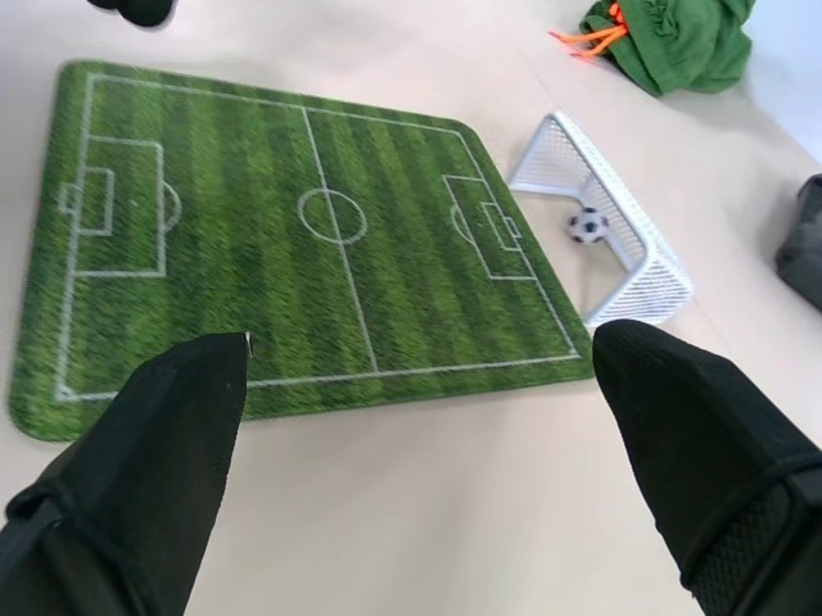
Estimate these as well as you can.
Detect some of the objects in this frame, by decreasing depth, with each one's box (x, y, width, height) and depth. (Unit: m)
green cloth bag: [581, 0, 173, 96], 0.547 m
dark gray object: [776, 175, 46, 136], 0.373 m
white toy soccer goal: [510, 113, 182, 214], 0.324 m
small soccer ball: [568, 207, 41, 38], 0.320 m
green soccer field mat: [10, 62, 582, 378], 0.241 m

